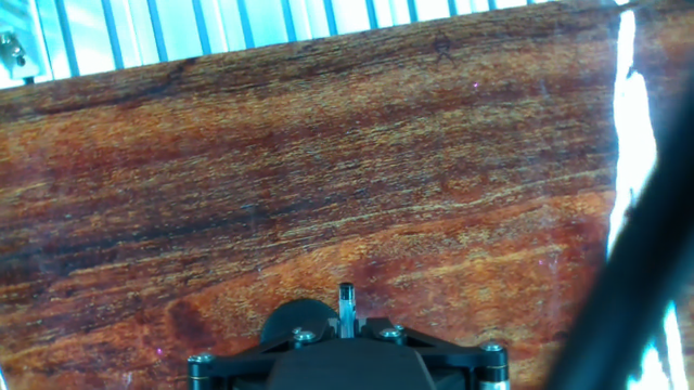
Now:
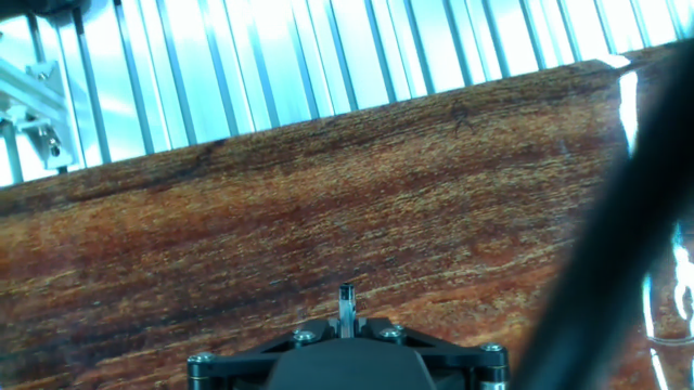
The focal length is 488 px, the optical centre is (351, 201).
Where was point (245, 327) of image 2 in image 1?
[216, 247]
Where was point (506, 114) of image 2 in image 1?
[489, 49]
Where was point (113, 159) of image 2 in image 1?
[81, 73]
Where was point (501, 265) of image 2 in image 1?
[468, 202]
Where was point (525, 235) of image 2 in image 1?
[495, 174]
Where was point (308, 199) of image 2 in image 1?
[282, 126]
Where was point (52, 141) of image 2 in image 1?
[16, 50]
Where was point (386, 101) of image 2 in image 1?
[367, 27]
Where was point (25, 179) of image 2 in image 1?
out of view
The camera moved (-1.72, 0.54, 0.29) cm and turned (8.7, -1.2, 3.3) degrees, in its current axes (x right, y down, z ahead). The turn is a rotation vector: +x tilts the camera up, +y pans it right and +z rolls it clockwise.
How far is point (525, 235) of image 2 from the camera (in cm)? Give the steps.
In image 1: (495, 174)
Lens distortion: small
Corrected for the turn = (495, 174) rotated by (-8.7, 1.2, -3.3) degrees = (507, 240)
Parallax in x = 507 − 525 = -18 px
Pixels from centre = 507 − 351 = 156 px
Depth = (focal length × move right − pixels from centre × move ahead) / parallax = (488 × (-1.72) − 156 × 0.29) / (-18) = (-839.36 − 45.24) / (-18) = -884.6 / (-18) = 49.1 cm
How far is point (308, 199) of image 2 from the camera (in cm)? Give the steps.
In image 1: (282, 126)
Lens distortion: small
Corrected for the turn = (282, 126) rotated by (-8.7, 1.2, -3.3) degrees = (291, 204)
Parallax in x = 291 − 308 = -17 px
Pixels from centre = 291 − 351 = -60 px
Depth = (focal length × move right − pixels from centre × move ahead) / parallax = (488 × (-1.72) − (-60) × 0.29) / (-17) = (-839.36 − (-17.4)) / (-17) = -821.96 / (-17) = 48.4 cm
